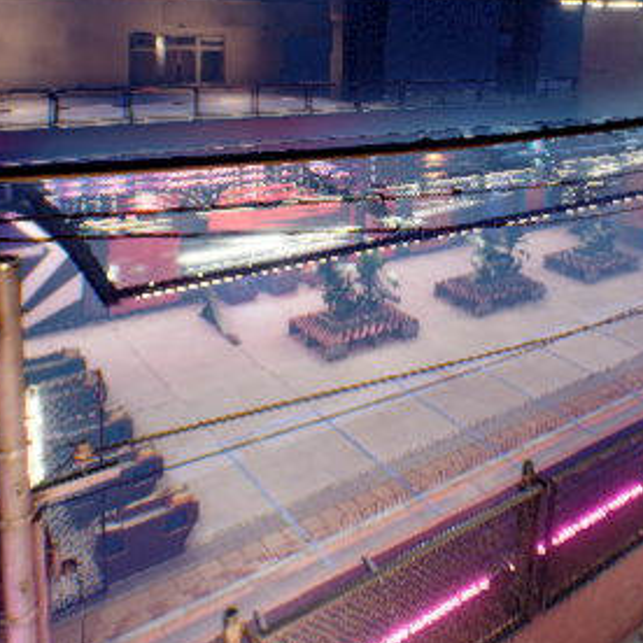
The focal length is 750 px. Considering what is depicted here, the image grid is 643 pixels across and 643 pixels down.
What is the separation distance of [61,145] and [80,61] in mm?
21680

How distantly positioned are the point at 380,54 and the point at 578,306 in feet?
66.4

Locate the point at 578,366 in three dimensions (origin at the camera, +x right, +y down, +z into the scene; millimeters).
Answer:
(8901, 1443, 25726)

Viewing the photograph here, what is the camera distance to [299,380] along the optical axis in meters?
24.9

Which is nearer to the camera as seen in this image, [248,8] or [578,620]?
[578,620]

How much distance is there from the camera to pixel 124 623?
16.4 m

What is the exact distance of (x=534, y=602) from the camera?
663 cm

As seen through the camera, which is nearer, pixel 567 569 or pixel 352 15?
pixel 567 569

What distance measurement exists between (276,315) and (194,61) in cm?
2778

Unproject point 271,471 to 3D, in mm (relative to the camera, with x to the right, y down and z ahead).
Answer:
(-1142, 3567, 20619)

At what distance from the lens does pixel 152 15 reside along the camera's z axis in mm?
45137

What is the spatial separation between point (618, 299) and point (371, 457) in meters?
15.9

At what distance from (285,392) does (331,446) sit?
320 cm

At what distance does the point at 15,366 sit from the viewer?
5591mm

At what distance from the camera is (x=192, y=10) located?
46.5m

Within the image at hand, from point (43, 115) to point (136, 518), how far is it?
2268 centimetres

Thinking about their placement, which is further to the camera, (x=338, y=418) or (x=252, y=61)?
(x=252, y=61)

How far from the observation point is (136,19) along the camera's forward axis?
4478 centimetres

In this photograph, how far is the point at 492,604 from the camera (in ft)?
21.7

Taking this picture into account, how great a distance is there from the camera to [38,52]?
42.8 meters

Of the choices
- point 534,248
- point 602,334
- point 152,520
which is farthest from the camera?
point 534,248

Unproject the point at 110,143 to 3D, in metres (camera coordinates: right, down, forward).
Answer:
(-7.31, -6.37, 26.38)

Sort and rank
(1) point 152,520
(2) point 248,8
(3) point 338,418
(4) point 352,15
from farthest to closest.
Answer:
(2) point 248,8
(4) point 352,15
(3) point 338,418
(1) point 152,520
